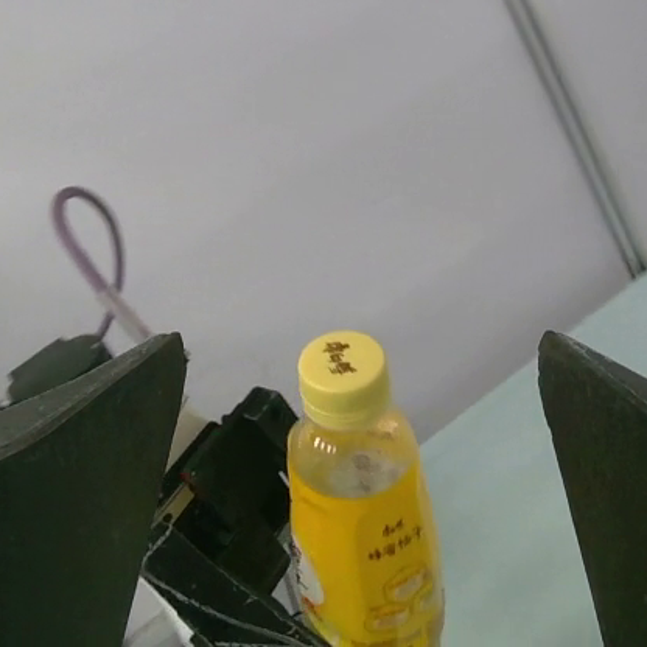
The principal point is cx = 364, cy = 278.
Suppose the fingertips of the gripper sit at the origin. Along the camera axes, x right, y down, z forward, where is the bottle, in inches? Answer: (0.1, 3.4, 3.0)
